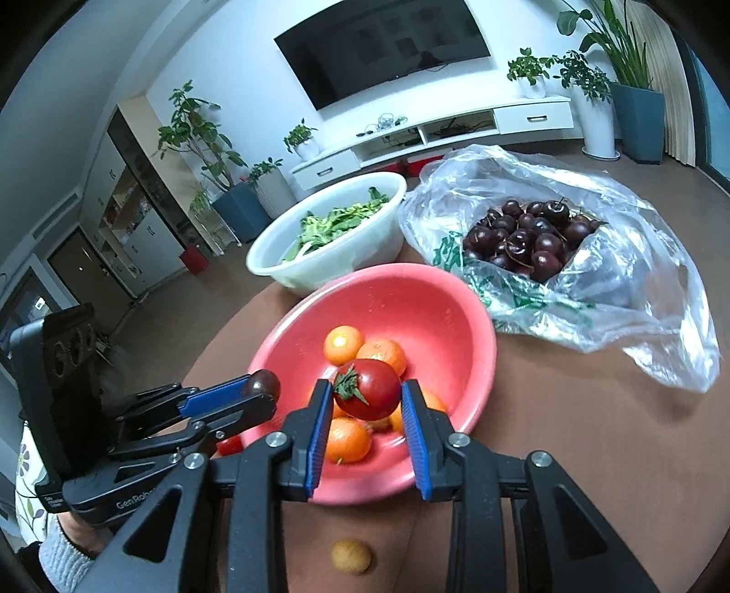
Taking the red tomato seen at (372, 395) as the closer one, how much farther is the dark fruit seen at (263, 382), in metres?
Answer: 0.053
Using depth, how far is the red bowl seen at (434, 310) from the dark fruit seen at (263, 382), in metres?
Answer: 0.140
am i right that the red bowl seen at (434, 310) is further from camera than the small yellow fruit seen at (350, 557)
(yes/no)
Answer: Yes
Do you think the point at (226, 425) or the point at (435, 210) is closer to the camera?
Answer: point at (226, 425)
